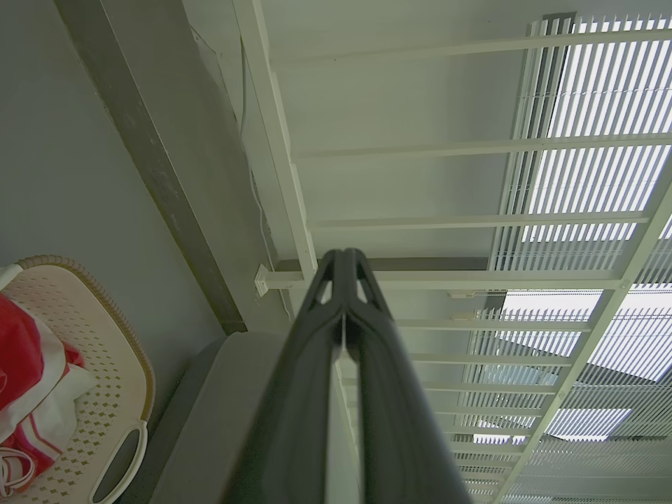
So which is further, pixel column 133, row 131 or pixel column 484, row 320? Pixel column 484, row 320.
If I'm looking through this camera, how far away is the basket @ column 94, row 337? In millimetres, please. 440 mm.
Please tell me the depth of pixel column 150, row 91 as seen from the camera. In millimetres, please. 563 mm.
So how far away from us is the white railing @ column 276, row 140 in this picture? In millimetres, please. 704 mm.
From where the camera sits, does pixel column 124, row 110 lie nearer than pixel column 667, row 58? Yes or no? Yes.
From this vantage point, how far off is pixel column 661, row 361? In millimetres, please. 1318 mm.
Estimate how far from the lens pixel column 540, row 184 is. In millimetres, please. 869 mm.
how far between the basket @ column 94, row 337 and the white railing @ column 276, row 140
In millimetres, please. 475 mm.
